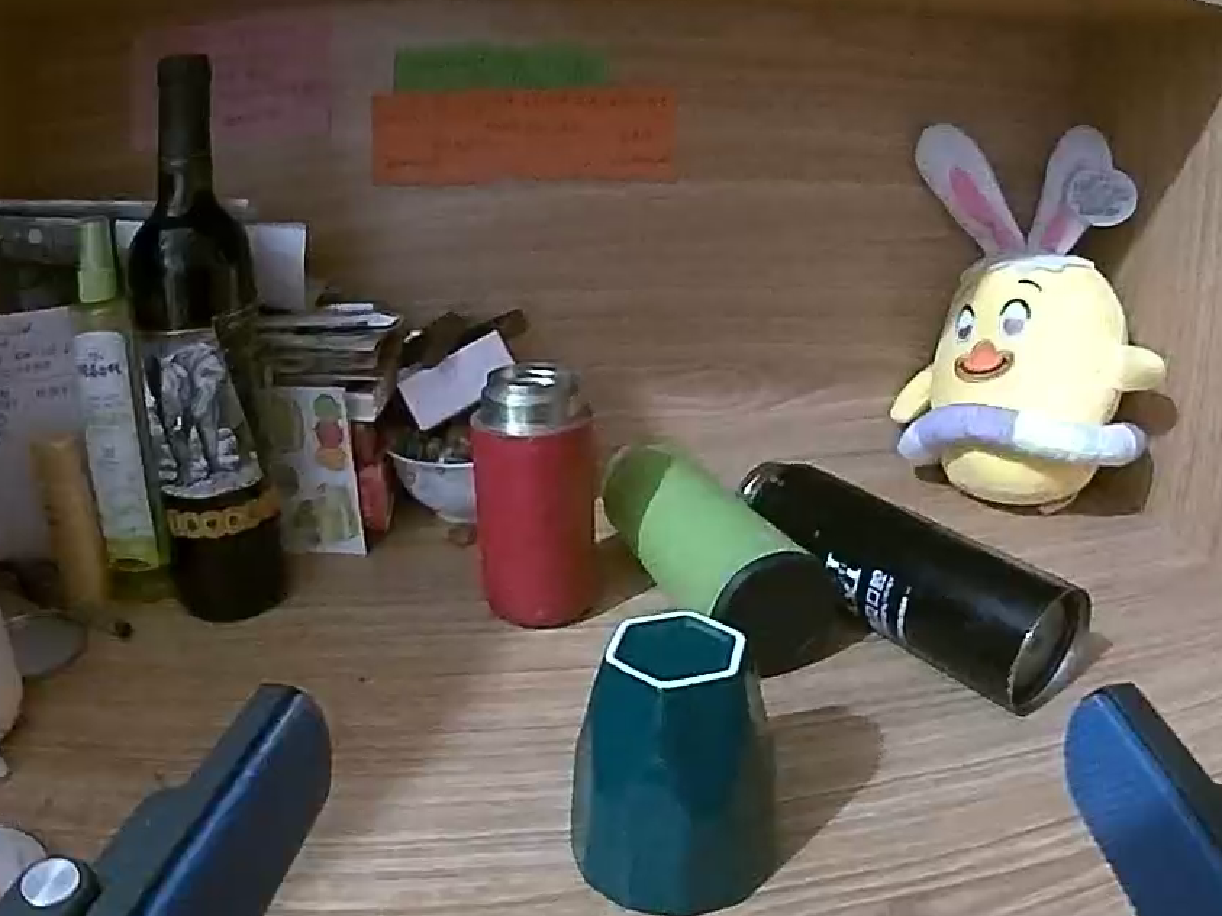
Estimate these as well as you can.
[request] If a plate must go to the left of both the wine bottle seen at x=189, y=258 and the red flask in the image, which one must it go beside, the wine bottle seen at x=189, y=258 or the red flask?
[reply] The wine bottle
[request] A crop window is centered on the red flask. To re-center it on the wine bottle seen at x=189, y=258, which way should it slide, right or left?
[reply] Left
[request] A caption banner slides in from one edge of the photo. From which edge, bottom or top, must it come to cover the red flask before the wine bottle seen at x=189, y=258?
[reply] Bottom
